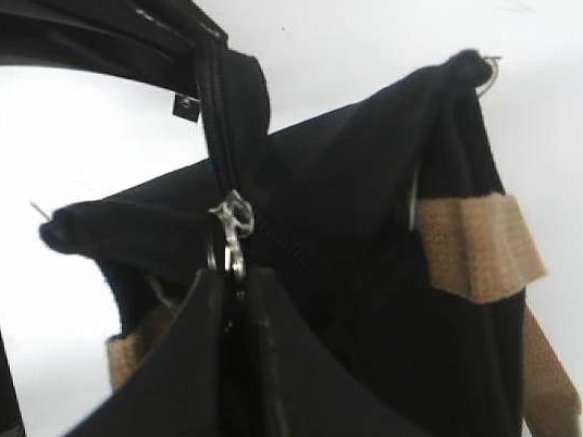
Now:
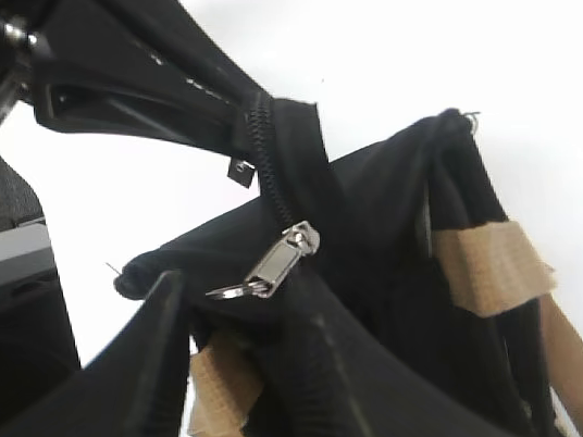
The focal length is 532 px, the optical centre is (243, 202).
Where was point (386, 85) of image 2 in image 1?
[346, 33]
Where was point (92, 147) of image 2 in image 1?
[14, 88]
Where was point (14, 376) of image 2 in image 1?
out of view
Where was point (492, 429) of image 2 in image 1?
on the gripper
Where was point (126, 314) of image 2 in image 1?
[53, 277]
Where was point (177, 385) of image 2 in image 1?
on the gripper
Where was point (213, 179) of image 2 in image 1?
[153, 131]
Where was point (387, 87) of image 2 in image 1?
[347, 36]
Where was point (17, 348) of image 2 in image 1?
out of view
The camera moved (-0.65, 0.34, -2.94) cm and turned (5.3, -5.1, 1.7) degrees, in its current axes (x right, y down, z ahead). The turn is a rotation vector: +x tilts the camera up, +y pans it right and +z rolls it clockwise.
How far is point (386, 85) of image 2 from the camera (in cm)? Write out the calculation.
Same point in image 1: (346, 33)
Lens distortion: small
With the camera's turn undone = (346, 33) rotated by (-5.3, 5.1, -1.7) degrees = (389, 79)
Disparity in y = 79 - 85 = -6 px, too small to triangulate
Depth by eye ≈ 34.8 cm
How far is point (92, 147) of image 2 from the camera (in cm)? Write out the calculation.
Same point in image 1: (14, 88)
Lens distortion: small
With the camera's turn undone = (14, 88) rotated by (-5.3, 5.1, -1.7) degrees = (69, 147)
Disparity in x = 69 - 92 = -23 px
Pixels from centre = 69 - 243 = -174 px
Depth = (focal length · move right - pixels from centre · move ahead) / disparity = (532 · (-0.65) - (-174) · (-2.94)) / (-23) = (-345.8 - 511.56) / (-23) = -857.36 / (-23) = 37.3 cm
